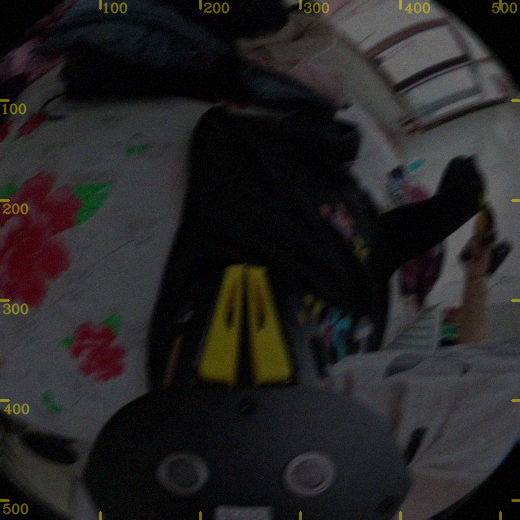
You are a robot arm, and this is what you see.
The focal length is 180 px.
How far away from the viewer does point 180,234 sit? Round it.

Looks like 10 in.

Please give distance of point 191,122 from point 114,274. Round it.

Looks like 13 in.

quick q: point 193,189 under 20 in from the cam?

yes

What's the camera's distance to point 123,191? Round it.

Depth: 9 in.

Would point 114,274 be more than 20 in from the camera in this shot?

no

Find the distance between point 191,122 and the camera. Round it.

Maybe 12 in.

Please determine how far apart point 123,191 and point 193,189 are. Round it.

4 in

